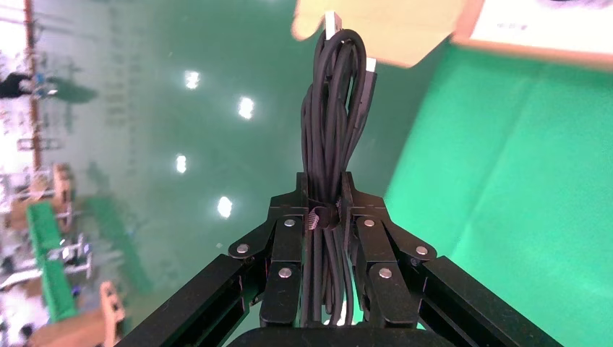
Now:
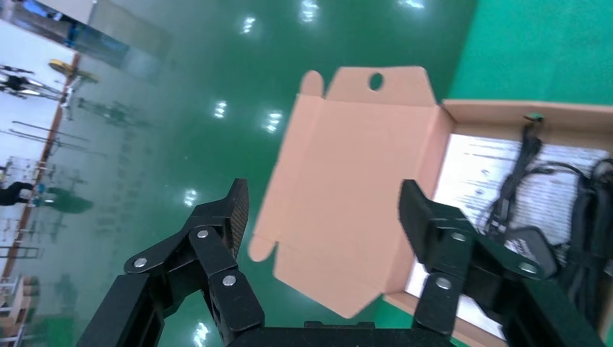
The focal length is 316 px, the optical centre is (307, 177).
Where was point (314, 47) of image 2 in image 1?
out of view
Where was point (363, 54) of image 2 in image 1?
out of view
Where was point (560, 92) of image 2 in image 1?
out of view
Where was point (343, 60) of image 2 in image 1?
out of view
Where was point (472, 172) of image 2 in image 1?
out of view
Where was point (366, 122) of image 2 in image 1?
out of view
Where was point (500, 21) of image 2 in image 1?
out of view
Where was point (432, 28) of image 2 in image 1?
out of view
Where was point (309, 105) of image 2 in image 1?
out of view
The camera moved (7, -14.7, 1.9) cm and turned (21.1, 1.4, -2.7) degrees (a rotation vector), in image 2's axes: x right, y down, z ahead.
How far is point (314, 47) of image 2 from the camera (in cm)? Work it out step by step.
In image 1: out of view, so can't triangulate
Depth by eye ≈ 54.0 cm
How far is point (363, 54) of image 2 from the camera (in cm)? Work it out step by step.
In image 1: out of view, so can't triangulate
Depth by eye ≈ 46.5 cm
